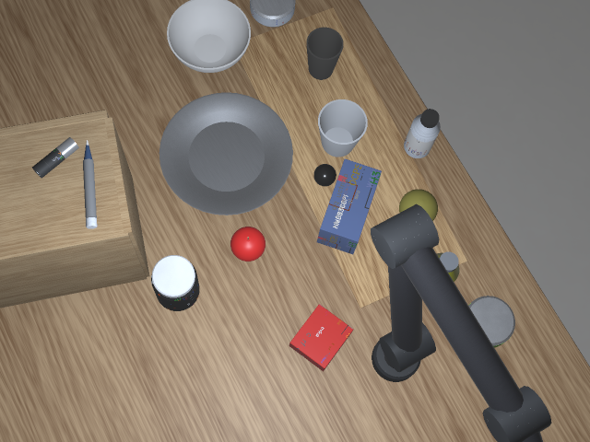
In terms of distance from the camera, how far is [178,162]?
5.033 feet

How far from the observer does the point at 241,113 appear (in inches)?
61.87

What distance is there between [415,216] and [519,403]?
0.278 metres

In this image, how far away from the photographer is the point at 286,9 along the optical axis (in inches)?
63.67

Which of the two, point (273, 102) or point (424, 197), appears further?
point (273, 102)

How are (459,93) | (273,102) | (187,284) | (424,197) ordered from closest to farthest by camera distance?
(187,284), (424,197), (273,102), (459,93)

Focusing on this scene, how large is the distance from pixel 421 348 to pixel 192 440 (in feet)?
1.307

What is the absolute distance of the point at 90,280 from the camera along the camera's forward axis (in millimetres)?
1410

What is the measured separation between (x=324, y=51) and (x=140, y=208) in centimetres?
44.3

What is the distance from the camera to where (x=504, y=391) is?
43.61 inches

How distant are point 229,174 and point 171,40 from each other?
0.875 feet

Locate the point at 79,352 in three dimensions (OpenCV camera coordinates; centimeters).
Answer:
(-35.3, 21.6, 142.8)

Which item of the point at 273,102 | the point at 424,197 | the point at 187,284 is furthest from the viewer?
the point at 273,102

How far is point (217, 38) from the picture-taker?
63.91 inches

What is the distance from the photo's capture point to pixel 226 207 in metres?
1.505

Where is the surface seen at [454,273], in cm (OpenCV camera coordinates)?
(25.1, 8.4, 137.5)

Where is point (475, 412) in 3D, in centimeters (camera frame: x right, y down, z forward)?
(29.6, 31.5, 143.0)

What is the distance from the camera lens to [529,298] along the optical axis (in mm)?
1498

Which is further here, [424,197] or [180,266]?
[424,197]

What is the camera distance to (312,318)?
4.709ft

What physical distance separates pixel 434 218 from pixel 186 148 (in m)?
0.454

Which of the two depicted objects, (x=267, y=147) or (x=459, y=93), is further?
(x=459, y=93)

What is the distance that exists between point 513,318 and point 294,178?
1.467ft
